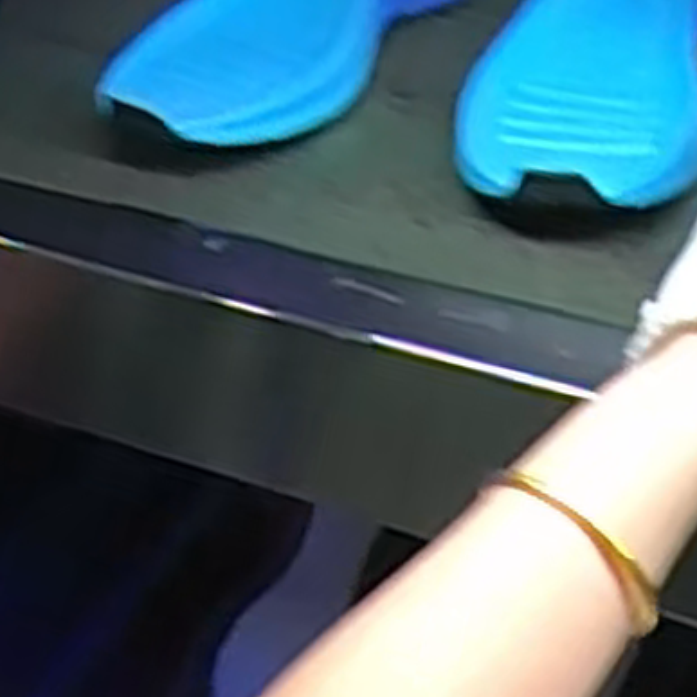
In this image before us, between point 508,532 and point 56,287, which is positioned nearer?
point 508,532

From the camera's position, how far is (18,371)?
1.16 metres

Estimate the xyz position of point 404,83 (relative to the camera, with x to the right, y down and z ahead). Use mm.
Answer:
(27, -122, 671)

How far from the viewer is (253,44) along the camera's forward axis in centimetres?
64.1

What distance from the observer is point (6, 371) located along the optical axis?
3.793 feet

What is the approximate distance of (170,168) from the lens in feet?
2.03

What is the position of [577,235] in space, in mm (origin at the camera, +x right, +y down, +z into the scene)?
(89, -44, 549)

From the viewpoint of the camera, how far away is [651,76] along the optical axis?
1.961 feet

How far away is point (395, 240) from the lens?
22.04 inches

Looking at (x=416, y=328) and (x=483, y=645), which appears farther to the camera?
(x=416, y=328)

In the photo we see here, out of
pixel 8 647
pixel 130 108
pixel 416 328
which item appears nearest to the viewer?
pixel 416 328

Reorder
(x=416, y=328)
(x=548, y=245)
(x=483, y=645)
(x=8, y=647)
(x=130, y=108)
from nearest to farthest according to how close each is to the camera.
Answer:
(x=483, y=645) → (x=416, y=328) → (x=548, y=245) → (x=130, y=108) → (x=8, y=647)

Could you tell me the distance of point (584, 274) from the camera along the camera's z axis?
52.8 centimetres

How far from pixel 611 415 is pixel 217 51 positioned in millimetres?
313

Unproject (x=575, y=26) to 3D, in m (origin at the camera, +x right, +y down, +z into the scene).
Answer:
(0.099, -0.139, 0.624)

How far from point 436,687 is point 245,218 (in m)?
0.30

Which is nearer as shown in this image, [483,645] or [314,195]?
[483,645]

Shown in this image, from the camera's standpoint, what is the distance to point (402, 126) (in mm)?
632

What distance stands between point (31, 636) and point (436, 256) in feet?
2.31

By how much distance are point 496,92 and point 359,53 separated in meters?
0.08

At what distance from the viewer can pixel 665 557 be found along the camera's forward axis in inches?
15.58

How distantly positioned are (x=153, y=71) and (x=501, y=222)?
0.558 feet
